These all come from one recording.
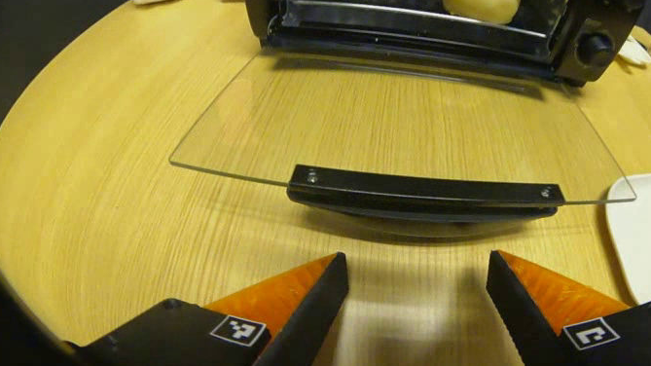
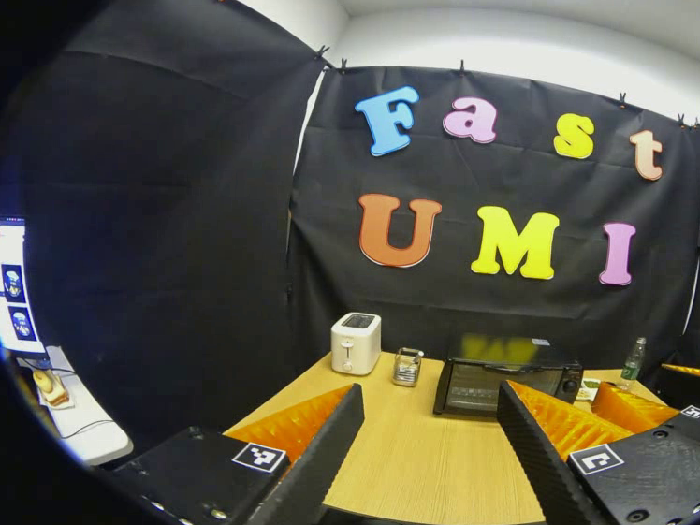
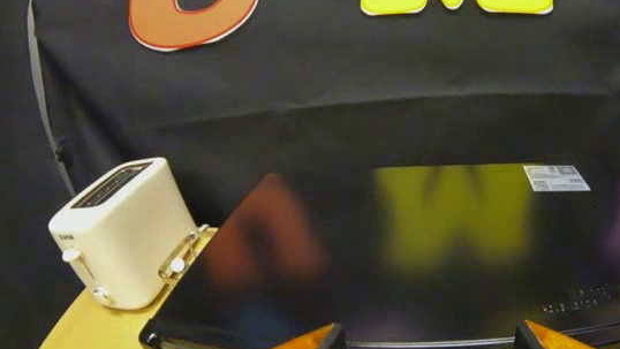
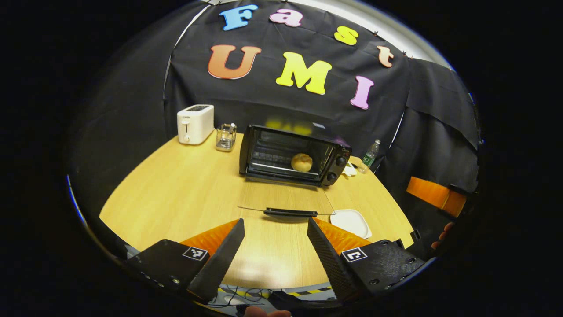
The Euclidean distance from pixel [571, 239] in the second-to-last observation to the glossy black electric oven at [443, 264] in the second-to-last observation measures 74 mm.
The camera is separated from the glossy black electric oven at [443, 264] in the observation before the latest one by 166 mm.
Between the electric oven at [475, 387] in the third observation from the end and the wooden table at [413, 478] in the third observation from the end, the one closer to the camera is the wooden table.
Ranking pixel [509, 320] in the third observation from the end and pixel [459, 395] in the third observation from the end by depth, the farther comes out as pixel [509, 320] in the third observation from the end.
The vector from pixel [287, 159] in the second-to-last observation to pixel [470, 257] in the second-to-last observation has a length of 499 mm.
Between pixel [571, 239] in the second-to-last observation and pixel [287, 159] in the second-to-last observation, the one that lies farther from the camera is pixel [287, 159] in the second-to-last observation.
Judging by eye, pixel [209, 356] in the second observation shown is 835 mm from the camera.
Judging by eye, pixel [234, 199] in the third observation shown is 684 mm from the camera.
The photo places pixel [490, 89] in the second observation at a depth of 963 mm.
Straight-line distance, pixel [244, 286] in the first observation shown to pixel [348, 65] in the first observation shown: 205 mm.
